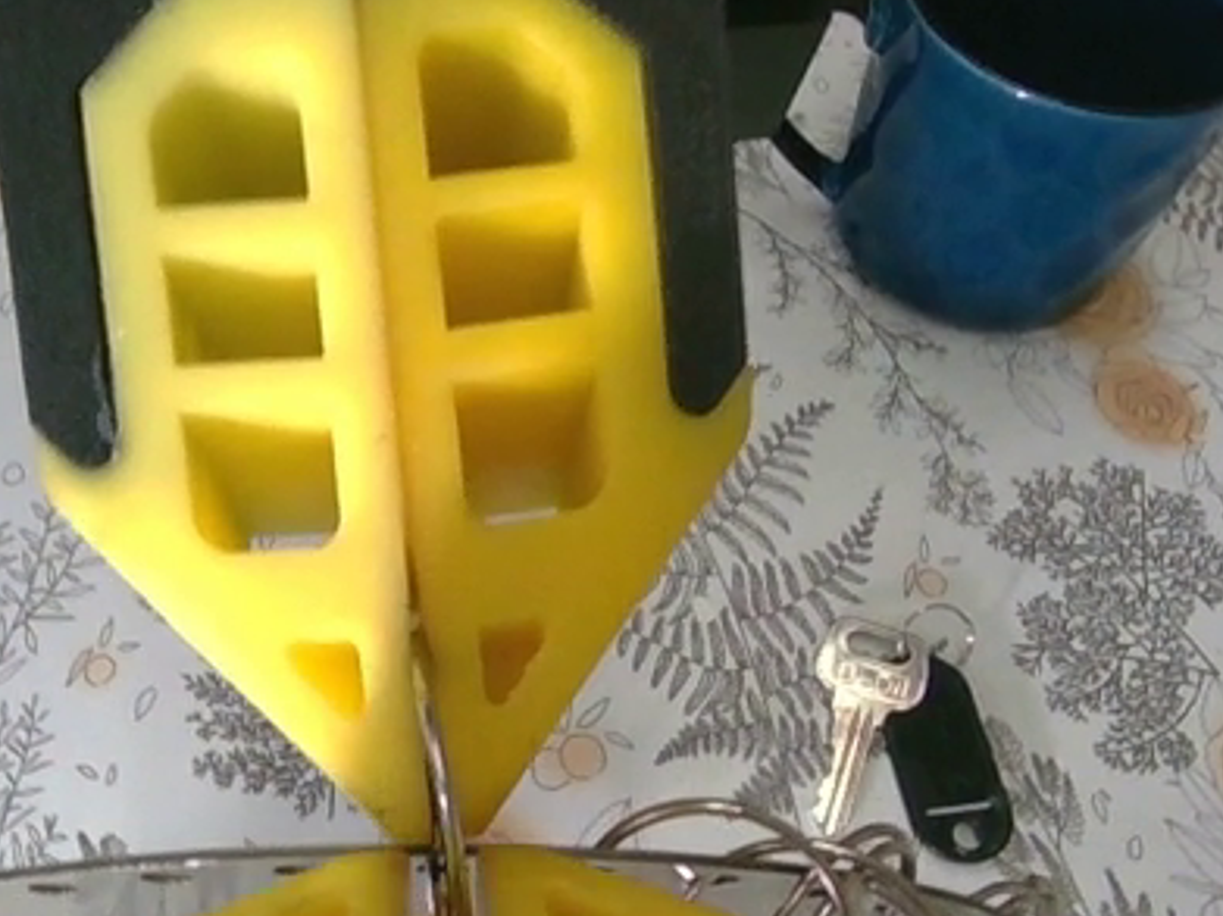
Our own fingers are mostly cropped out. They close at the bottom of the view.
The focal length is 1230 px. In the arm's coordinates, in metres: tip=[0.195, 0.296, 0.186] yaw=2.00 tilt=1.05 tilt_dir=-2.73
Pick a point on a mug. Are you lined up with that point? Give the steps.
Mug: pixel (1065, 70)
Where the gripper would land if lowered vertically: (446, 908)
Gap right in the image ~ 0.185 m
Gap up in the image ~ 0.256 m
Image right, in the arm's axes = (cos(yaw), sin(yaw)) = (cos(2.00), sin(2.00)) = (-0.416, 0.909)
Image up, in the arm's axes = (-sin(yaw), cos(yaw)) = (-0.909, -0.416)
Move = gap right * image right + gap up * image up = 0.185 * (-0.416, 0.909) + 0.256 * (-0.909, -0.416) = (-0.310, 0.062) m
Target = tip + move = (0.195, 0.296) + (-0.310, 0.062) = (-0.115, 0.358) m
Length of the move = sqrt((-0.310)**2 + 0.062**2) = 0.316 m
Lined up (within 0.02 m)? 0.316 >= 0.02, so no
